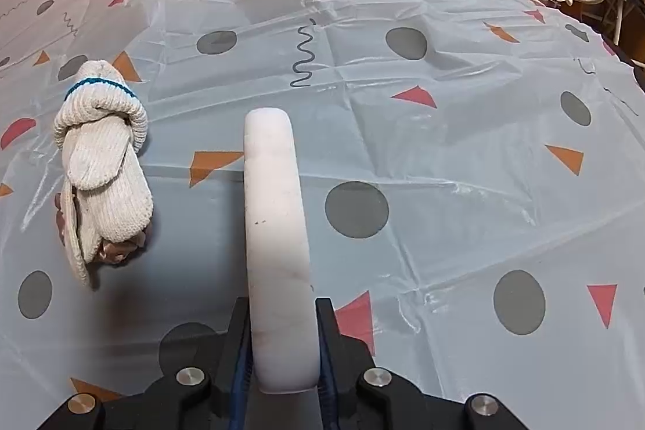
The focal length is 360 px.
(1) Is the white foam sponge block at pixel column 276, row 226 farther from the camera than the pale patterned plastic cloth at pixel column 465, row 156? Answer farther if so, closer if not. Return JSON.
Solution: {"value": "closer"}
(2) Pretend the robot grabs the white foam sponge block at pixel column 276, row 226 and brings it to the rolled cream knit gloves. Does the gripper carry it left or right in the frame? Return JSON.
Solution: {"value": "left"}
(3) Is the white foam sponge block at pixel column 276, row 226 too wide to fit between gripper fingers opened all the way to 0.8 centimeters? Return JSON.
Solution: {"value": true}
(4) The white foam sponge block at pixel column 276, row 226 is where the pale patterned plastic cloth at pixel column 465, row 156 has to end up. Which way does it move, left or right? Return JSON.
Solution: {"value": "left"}
